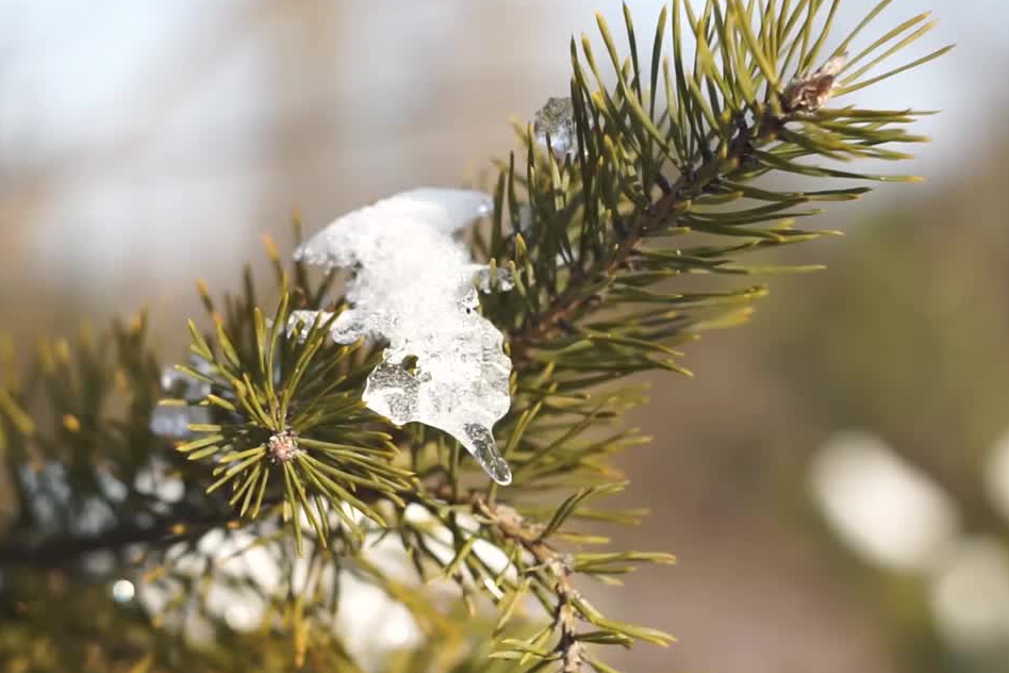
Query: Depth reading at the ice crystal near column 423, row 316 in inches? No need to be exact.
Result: It's about 10 inches away.
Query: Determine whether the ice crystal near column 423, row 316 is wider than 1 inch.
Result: Yes
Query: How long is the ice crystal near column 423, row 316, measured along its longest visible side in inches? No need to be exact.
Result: It comes to about 3 inches.
